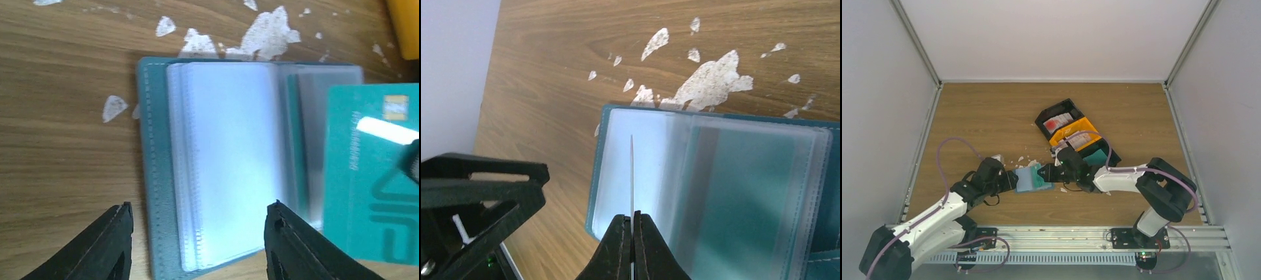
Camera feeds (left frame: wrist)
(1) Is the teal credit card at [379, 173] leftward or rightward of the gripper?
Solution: right
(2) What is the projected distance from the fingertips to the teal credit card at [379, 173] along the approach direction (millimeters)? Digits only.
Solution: 38
